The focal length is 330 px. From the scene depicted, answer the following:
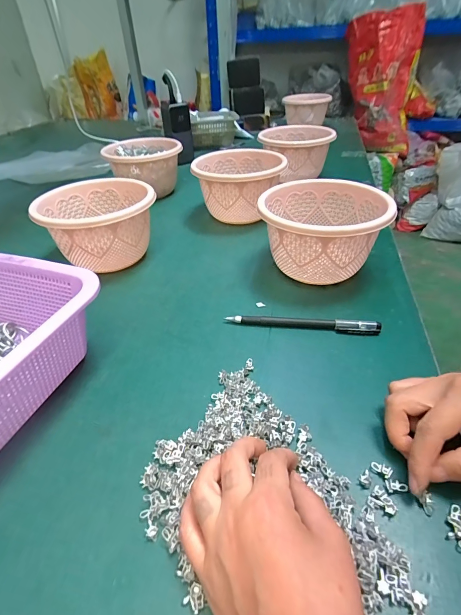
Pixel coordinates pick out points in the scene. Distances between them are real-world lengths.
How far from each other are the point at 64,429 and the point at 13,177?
697 millimetres

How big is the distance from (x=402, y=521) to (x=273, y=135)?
2.279 ft

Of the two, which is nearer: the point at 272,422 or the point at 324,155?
the point at 272,422

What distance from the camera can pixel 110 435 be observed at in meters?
0.252

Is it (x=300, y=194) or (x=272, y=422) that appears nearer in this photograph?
(x=272, y=422)

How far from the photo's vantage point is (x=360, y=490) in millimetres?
216

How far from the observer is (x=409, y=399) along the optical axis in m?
0.224

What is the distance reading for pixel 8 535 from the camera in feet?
0.671

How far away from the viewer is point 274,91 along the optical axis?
217.5 centimetres

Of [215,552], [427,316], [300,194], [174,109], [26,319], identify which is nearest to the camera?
[215,552]

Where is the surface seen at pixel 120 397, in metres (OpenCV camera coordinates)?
(-0.093, 0.077, 0.279)

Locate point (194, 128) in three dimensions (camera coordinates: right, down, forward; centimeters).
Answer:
(-9.4, -46.8, 86.0)

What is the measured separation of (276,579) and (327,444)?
4.55 inches

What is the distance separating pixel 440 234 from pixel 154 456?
86.10 inches

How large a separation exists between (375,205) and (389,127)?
1987mm

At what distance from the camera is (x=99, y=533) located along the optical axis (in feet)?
0.669

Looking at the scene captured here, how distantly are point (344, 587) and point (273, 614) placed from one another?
32mm

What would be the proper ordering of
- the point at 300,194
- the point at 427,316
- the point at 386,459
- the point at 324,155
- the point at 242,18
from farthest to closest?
1. the point at 242,18
2. the point at 427,316
3. the point at 324,155
4. the point at 300,194
5. the point at 386,459

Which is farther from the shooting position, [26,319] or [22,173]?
[22,173]

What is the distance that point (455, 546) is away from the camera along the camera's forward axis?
18.9cm

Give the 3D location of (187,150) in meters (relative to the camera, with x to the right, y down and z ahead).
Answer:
(-0.102, -0.375, 0.787)

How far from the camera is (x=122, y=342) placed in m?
0.335

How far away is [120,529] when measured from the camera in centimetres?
20.4
